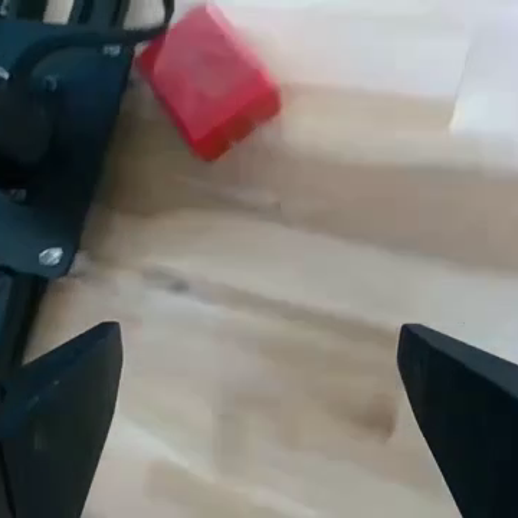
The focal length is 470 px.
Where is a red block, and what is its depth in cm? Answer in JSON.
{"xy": [209, 79], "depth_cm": 20.3}
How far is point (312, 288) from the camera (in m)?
0.206
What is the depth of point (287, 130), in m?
0.217
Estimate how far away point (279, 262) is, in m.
0.211
